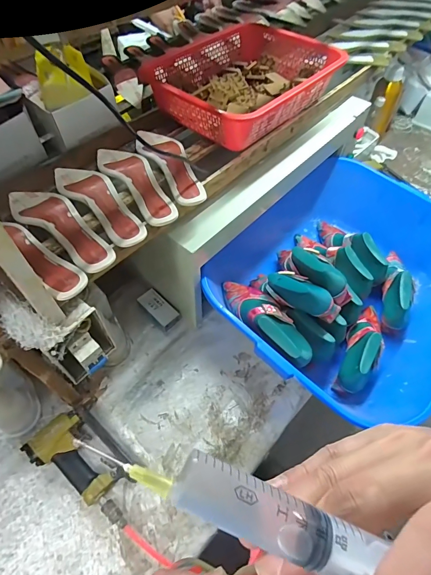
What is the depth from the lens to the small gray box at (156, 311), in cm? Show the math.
Edge pixels: (144, 293), (174, 324)
True span across the line of sight: about 10.6 cm
Span in the image = sqrt((174 - 144)^2 + (324 - 293)^2) = 43 px
Focal length: about 350 px
Depth = focal length * true span / span in the image = 350 * 10.6 / 43 = 86.3 cm
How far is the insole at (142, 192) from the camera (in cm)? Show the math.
Edge pixels: (103, 149), (170, 223)
True span across the line of sight: about 17.5 cm
Span in the image = sqrt((170 - 103)^2 + (223 - 149)^2) = 100 px
Depth = focal length * true span / span in the image = 350 * 17.5 / 100 = 61.2 cm
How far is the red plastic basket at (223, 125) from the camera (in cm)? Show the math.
Edge pixels: (138, 75), (347, 55)
True span across the line of sight: about 44.7 cm
Span in the image = sqrt((347 - 138)^2 + (75 - 55)^2) = 210 px
Depth = focal length * true span / span in the image = 350 * 44.7 / 210 = 74.5 cm
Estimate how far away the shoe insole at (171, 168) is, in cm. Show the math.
Edge pixels: (141, 130), (198, 204)
True span across the line of sight: about 17.2 cm
Span in the image = sqrt((198 - 141)^2 + (204 - 130)^2) = 93 px
Depth = focal length * true span / span in the image = 350 * 17.2 / 93 = 64.7 cm
